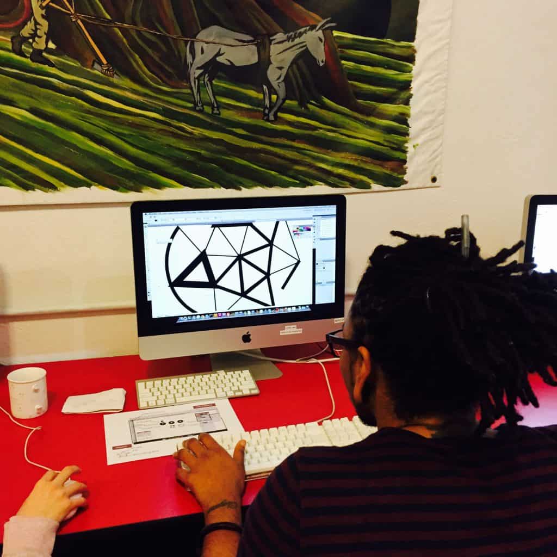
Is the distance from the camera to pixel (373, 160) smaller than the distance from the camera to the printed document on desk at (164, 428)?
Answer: No.
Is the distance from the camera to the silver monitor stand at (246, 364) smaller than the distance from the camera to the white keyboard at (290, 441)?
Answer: No.
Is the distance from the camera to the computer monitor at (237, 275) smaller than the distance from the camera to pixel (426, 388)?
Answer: No.
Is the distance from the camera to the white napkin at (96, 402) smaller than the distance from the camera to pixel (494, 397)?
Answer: No.
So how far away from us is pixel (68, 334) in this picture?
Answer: Approx. 228.3 centimetres.
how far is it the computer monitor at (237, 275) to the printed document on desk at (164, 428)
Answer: Approx. 40.1 centimetres.
